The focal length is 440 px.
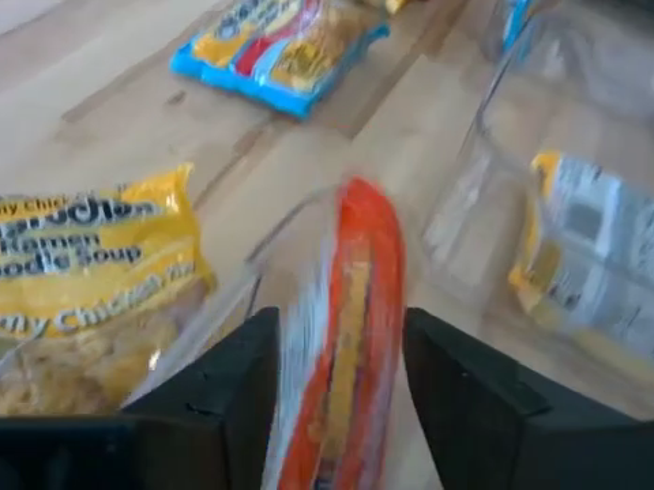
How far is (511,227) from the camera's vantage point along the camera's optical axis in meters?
0.322

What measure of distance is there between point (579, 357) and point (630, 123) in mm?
282

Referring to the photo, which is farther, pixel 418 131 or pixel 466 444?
pixel 418 131

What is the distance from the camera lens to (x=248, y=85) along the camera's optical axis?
32.2 centimetres

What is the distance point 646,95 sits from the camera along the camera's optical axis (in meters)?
0.470

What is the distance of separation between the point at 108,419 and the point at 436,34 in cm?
48.7

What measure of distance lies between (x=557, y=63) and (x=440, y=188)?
25.5 cm

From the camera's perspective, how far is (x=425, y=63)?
1.365 ft

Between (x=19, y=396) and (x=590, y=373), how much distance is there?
11.51 inches

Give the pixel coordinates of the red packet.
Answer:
(337, 339)

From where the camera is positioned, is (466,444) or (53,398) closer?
(466,444)

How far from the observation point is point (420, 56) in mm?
420

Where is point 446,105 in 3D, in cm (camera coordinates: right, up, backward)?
(10.2, 12.0, -38.7)

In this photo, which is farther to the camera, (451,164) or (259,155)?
(451,164)

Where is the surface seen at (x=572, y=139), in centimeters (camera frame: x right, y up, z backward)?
(21.6, 9.3, -39.9)

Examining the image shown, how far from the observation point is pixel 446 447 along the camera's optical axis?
82 millimetres

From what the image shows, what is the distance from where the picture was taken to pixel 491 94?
0.408 m

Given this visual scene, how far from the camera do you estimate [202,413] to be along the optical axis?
2.28 inches
